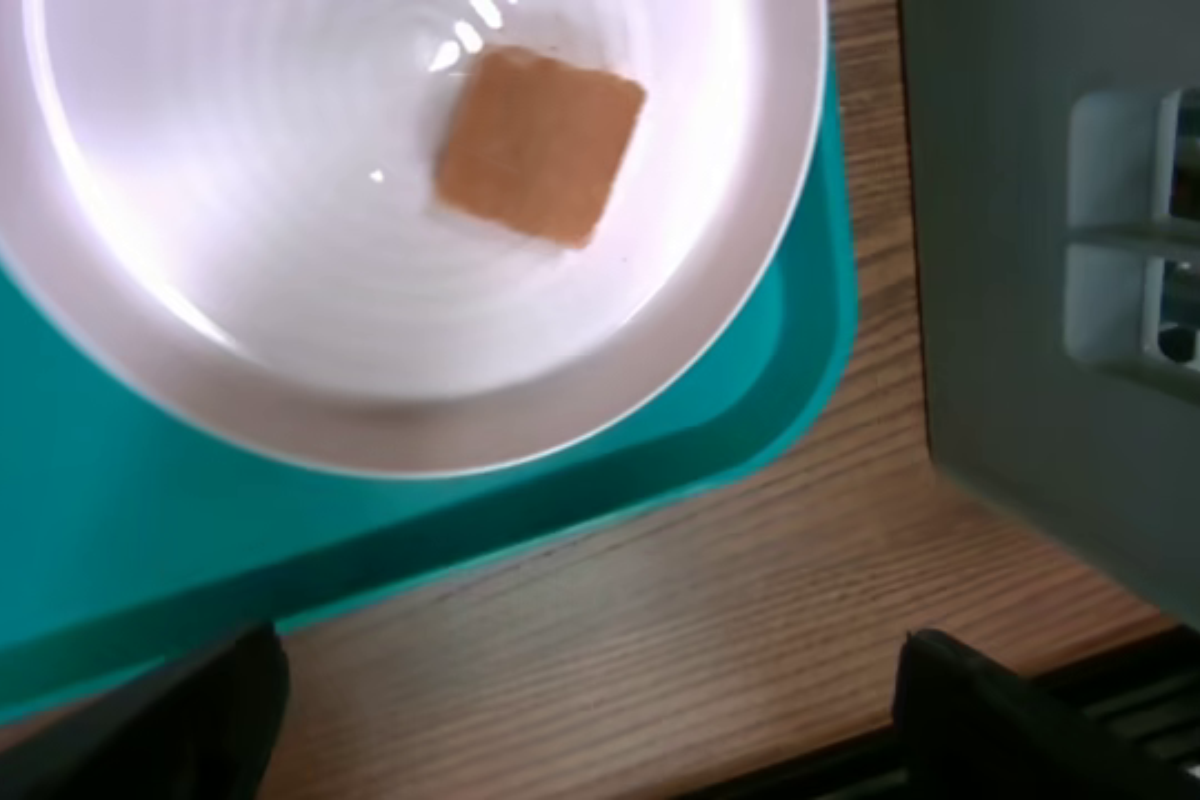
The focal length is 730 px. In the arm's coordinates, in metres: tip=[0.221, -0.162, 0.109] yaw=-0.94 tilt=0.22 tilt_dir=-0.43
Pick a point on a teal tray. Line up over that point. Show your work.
Teal tray: at (98, 536)
Going straight down, the gripper lands at: (513, 389)
Error right in the picture ≈ -0.114 m
Error up in the picture ≈ -0.038 m
Picture right, in the arm's axes = (cos(yaw), sin(yaw)) = (cos(-0.94), sin(-0.94)) = (0.590, -0.808)
Picture up, in the arm's axes = (-sin(yaw), cos(yaw)) = (0.808, 0.590)
Move = error right · picture right + error up · picture up = -0.114 · (0.590, -0.808) + (-0.038) · (0.808, 0.590) = (-0.098, 0.070) m
New position = tip + move = (0.221, -0.162) + (-0.098, 0.070) = (0.123, -0.092) m
Length of the move = √((-0.098)² + 0.070²) = 0.120 m
Lined up already (within 0.02 m)? 0.120 ≥ 0.02, so no
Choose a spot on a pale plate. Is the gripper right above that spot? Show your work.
Pale plate: at (187, 143)
Going straight down, the gripper lands at: (513, 389)
Error right in the picture ≈ -0.072 m
Error up in the picture ≈ 0.064 m
Picture right, in the arm's axes = (cos(yaw), sin(yaw)) = (cos(-0.94), sin(-0.94)) = (0.590, -0.808)
Picture up, in the arm's axes = (-sin(yaw), cos(yaw)) = (0.808, 0.590)
Move = error right · picture right + error up · picture up = -0.072 · (0.590, -0.808) + 0.064 · (0.808, 0.590) = (0.009, 0.096) m
New position = tip + move = (0.221, -0.162) + (0.009, 0.096) = (0.230, -0.066) m
Length of the move = √(0.009² + 0.096²) = 0.096 m
Lined up (within 0.02 m)? 0.096 ≥ 0.02, so no
